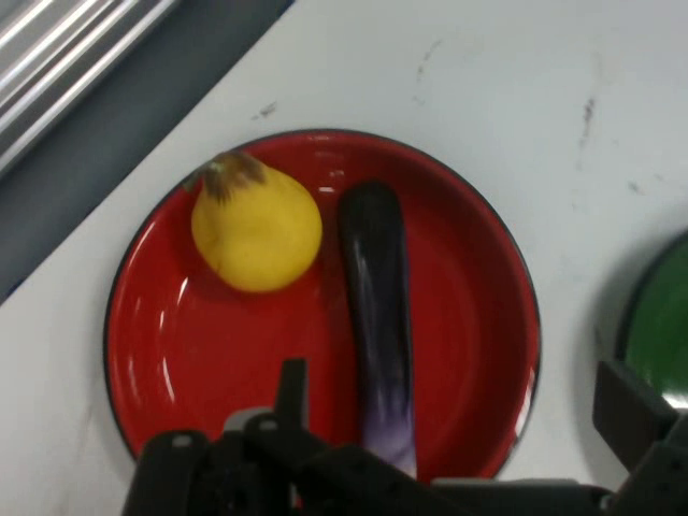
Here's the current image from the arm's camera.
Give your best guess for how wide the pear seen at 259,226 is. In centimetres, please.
7.5

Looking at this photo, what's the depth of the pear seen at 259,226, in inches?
14.2

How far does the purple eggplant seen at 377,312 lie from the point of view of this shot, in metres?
0.368

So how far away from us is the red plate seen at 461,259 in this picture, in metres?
0.394

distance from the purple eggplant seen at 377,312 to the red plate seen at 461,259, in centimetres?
6.5

